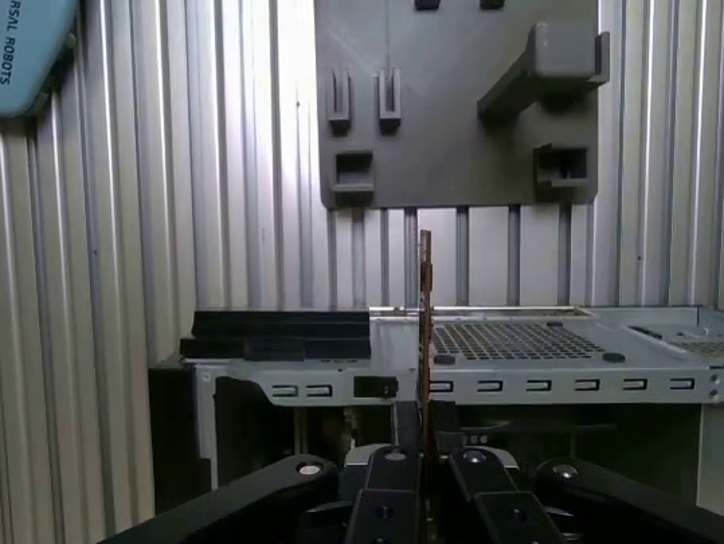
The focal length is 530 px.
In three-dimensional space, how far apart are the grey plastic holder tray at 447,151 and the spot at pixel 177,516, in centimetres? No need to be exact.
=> 34 centimetres
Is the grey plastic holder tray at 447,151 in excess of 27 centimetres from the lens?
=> yes
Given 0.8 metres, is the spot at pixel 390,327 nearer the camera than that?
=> yes
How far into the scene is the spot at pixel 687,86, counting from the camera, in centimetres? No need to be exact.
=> 39 centimetres
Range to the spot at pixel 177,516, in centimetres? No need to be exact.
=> 9 centimetres
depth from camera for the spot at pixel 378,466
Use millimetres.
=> 112 millimetres
